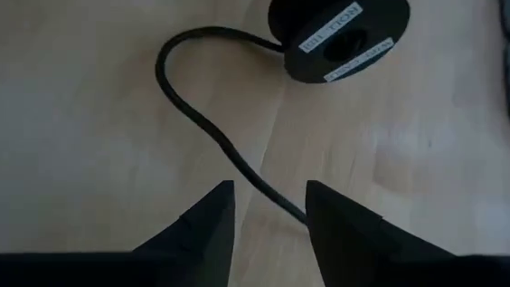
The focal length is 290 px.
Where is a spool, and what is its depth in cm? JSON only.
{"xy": [340, 17], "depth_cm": 13.6}
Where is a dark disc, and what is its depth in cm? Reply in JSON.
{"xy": [350, 35], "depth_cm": 15.4}
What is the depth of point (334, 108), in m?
0.198
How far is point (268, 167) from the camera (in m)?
0.162
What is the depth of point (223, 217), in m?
0.077
